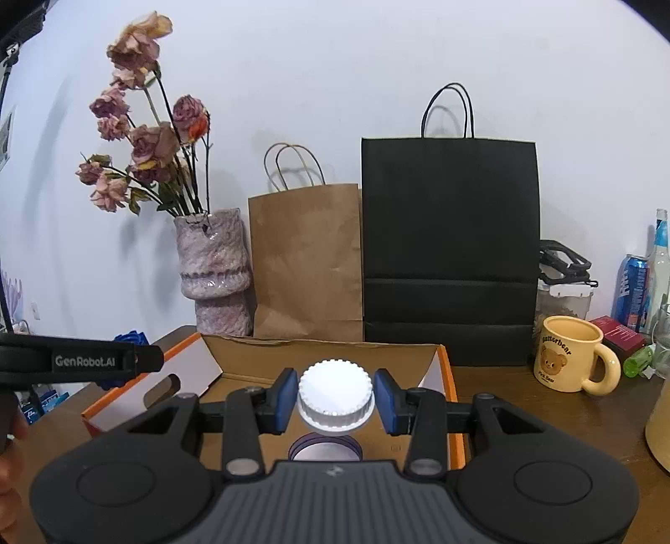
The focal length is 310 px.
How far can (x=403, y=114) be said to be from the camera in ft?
1.476

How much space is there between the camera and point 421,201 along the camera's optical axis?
1.285 feet

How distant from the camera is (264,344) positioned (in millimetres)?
396

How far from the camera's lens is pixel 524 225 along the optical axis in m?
0.355

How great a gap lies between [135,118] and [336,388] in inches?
32.92

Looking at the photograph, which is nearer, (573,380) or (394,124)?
(573,380)

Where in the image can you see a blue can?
[632, 289]

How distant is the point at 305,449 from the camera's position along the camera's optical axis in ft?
0.902

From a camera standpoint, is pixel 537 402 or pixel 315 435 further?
pixel 537 402

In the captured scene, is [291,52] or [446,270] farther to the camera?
[291,52]

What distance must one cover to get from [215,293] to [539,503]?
0.522 metres

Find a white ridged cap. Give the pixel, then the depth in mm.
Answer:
[335, 396], 130 mm

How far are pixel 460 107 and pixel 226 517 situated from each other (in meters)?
0.576

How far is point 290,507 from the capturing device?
1.75 inches

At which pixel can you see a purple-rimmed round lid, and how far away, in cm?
[325,450], 27.4 cm

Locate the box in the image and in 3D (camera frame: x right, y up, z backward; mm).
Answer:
(447, 377), at (105, -72, -275)

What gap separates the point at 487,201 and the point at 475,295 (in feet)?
0.427

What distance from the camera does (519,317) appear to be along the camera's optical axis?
1.276ft

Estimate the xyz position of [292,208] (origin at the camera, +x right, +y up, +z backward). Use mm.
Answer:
(-71, 154, -493)

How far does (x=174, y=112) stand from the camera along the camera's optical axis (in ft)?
1.115

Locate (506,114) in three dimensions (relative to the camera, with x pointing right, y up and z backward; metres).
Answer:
(0.293, 0.322, -0.402)

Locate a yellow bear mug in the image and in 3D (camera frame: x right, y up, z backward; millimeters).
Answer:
(572,360), at (300, -75, -306)
